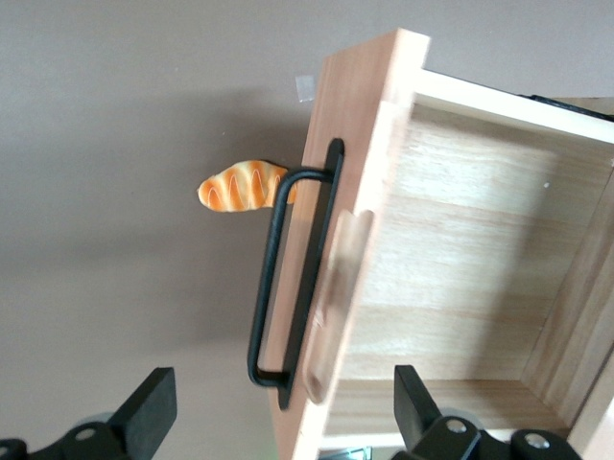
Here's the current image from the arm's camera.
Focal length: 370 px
<question>I'm trying to aim at the handle at (278, 379) — tell me the sideways and up/down shift.
A) left 11 millimetres and up 73 millimetres
B) left 11 millimetres and down 73 millimetres</question>
<answer>B</answer>
<question>Is the drawer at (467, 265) left or right of the gripper, and by how much?
A) left 164 millimetres
B) right 164 millimetres</question>
<answer>B</answer>
<question>How far should the end effector advance along its axis to be level with the handle at (278, 379)?
A) 103 millimetres
B) 55 millimetres</question>
<answer>A</answer>
<question>Looking at the image, how far left or right of the fingertips is the small orange croissant-shaped toy?
A) left 67 millimetres
B) right 67 millimetres</question>
<answer>A</answer>
<question>Forward distance along the tool axis, fingertips to the drawer?
A) 190 millimetres
B) 93 millimetres</question>
<answer>A</answer>
<question>What forward advance puts the fingertips level with the small orange croissant-shaped toy?
A) 99 millimetres
B) 310 millimetres
C) 175 millimetres</question>
<answer>B</answer>
<question>Based on the hand-eye camera, up or down to aim at the small orange croissant-shaped toy?
A) down
B) up</question>
<answer>B</answer>
